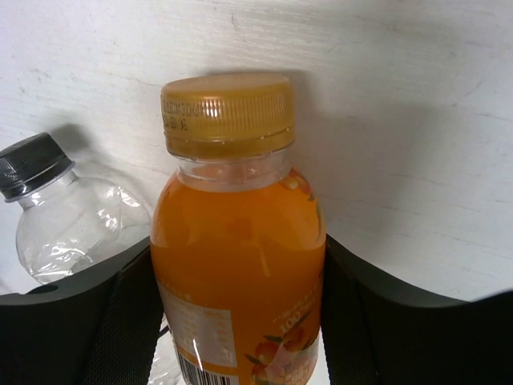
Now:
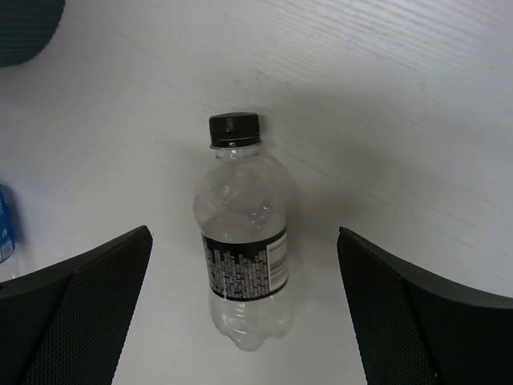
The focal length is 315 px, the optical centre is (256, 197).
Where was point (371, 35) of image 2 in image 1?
out of view
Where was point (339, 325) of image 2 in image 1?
hidden
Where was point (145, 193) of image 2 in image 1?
hidden
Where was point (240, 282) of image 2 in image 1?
hidden
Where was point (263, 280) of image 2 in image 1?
hidden
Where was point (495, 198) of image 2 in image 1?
[416, 173]
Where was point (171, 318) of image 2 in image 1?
hidden
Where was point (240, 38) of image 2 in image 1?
out of view
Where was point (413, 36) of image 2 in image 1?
out of view
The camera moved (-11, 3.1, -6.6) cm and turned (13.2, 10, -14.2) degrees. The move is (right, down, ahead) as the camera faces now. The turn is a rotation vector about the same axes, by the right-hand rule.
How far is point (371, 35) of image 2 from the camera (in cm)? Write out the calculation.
In image 1: out of view, so can't triangulate
Depth by eye ≈ 17.3 cm
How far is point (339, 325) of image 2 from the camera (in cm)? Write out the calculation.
In image 1: hidden, so can't triangulate
Depth by eye ≈ 26.0 cm
